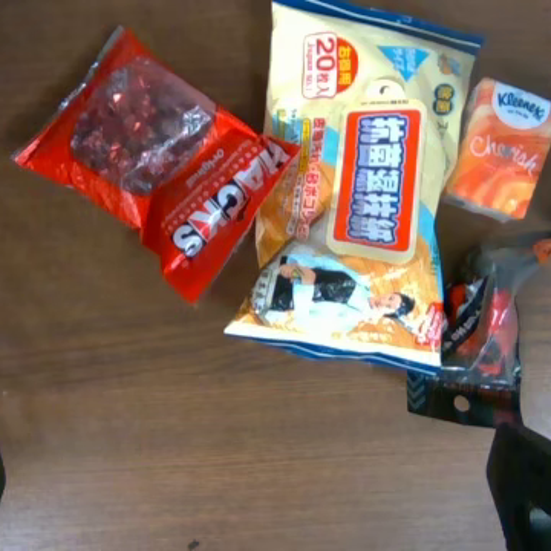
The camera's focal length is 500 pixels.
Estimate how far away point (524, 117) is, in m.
0.299
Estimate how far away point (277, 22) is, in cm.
30.7
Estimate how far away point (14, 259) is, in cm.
33.8
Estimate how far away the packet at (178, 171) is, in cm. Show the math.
Actual size ≈ 13.8 cm
Opposite edges: (77, 90), (248, 228)
Size in the image = √((248 − 77)² + (228 − 90)²) = 220 px
Distance from the camera = focal length × actual size / size in the image = 500 × 13.8 / 220 = 31.4 cm
